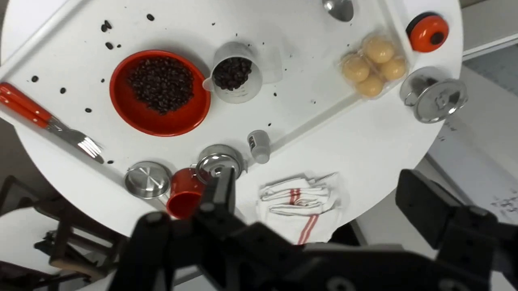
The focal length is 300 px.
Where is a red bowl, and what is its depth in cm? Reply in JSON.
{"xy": [173, 123], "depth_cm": 55.7}
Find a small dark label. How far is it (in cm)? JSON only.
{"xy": [252, 144], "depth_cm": 61.8}
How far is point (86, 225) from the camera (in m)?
1.355
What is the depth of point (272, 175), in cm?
72.9
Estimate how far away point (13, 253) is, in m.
1.306
